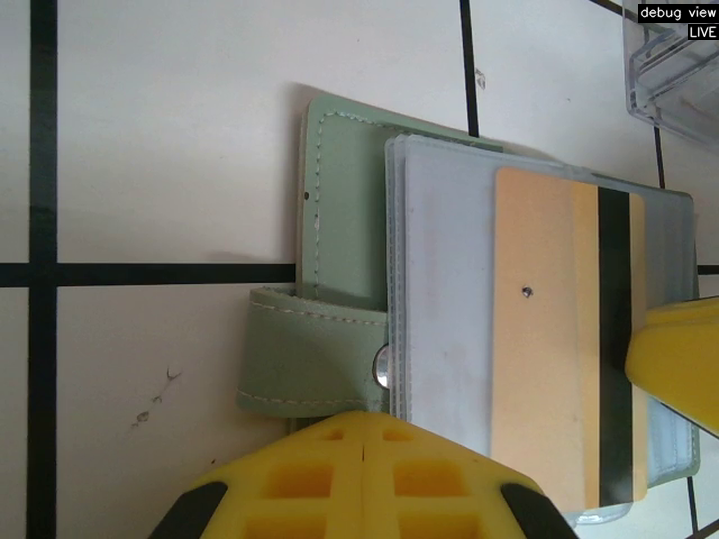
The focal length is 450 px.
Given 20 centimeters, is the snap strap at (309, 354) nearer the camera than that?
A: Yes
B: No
A
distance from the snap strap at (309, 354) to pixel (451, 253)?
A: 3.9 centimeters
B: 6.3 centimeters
A
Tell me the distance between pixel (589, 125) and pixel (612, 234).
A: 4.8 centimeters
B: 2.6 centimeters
A
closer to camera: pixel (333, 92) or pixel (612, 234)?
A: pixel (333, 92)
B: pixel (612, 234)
A
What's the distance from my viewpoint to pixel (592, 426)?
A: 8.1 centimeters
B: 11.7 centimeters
B
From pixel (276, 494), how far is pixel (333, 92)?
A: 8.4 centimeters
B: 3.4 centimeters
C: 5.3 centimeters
A
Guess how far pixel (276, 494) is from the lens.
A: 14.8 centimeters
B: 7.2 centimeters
B
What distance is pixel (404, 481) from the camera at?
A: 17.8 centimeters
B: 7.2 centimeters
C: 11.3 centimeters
B
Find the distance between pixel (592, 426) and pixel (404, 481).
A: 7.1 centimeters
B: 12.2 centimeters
A
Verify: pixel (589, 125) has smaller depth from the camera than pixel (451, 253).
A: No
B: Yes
A
